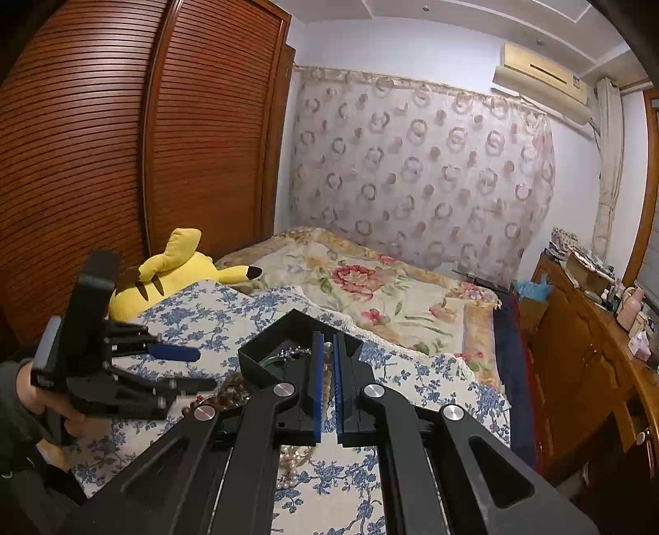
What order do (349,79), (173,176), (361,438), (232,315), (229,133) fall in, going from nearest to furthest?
(361,438) → (232,315) → (173,176) → (229,133) → (349,79)

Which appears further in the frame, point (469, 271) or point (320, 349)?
point (469, 271)

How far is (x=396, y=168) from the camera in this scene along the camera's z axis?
1.874 meters

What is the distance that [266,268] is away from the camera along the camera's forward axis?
3.656 ft

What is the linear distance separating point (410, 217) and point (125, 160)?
77.47 inches

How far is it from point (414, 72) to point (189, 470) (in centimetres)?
234.4

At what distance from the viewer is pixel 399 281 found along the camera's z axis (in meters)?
1.263

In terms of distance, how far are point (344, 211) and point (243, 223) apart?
110.6 centimetres

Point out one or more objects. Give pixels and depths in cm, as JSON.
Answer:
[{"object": "cloth", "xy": [336, 490], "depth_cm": 20.8}]

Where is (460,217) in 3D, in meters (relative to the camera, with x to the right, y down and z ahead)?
(1.066, -0.490, 1.809)

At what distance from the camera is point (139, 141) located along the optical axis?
2.019ft

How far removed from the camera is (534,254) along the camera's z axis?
162.1cm

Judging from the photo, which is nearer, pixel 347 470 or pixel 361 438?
pixel 361 438

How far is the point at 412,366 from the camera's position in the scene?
0.393 metres

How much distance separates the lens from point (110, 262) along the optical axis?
0.139 m

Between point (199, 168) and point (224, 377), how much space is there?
3.067 feet

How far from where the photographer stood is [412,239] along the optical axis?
2056mm

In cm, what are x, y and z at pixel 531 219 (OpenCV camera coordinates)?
(161.4, -46.4, 150.4)
